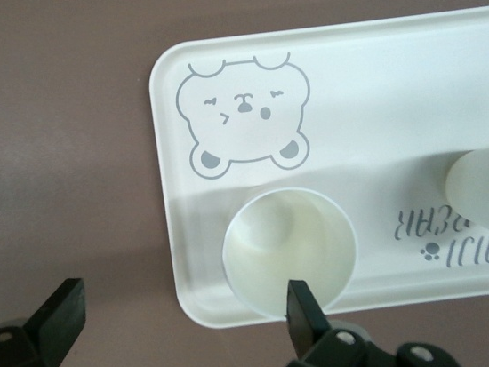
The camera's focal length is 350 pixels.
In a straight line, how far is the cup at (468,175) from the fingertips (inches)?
The cup at (468,175) is 9 inches away.

